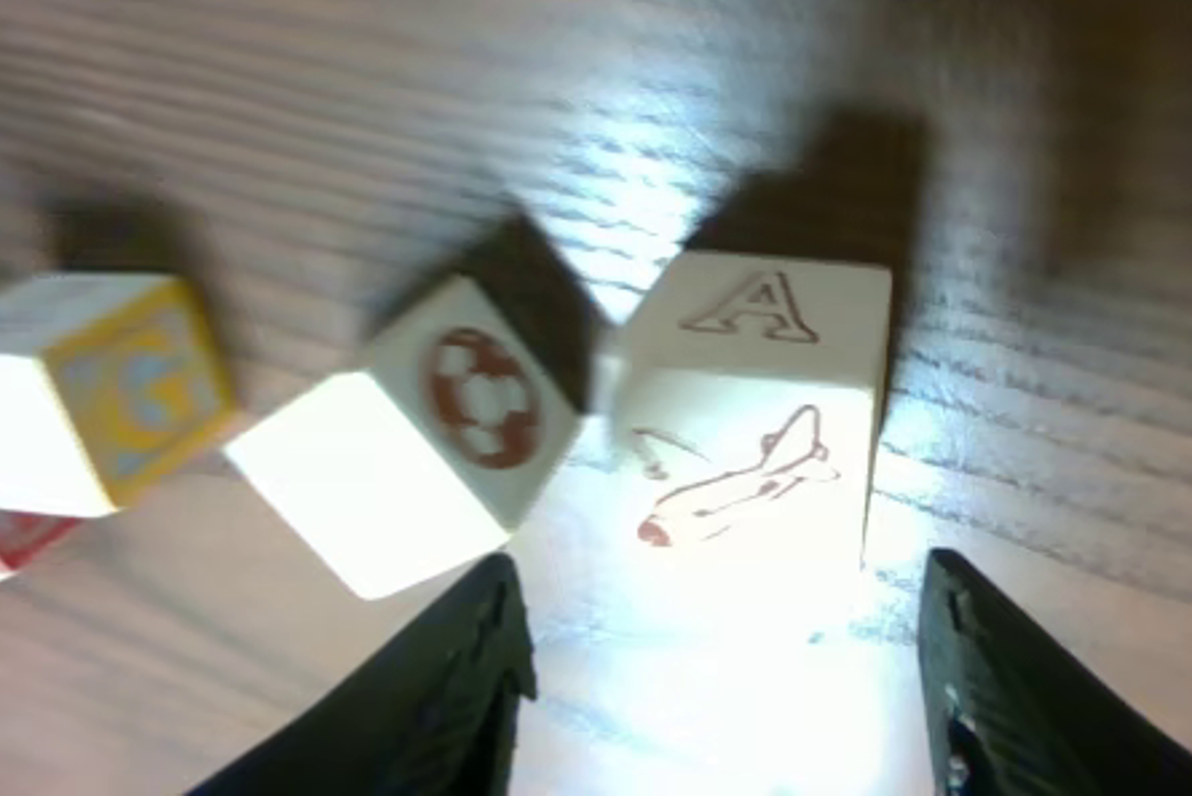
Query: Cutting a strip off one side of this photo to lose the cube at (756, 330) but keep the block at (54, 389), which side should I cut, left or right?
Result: right
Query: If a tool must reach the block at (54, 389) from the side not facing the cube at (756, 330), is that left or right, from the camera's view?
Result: left
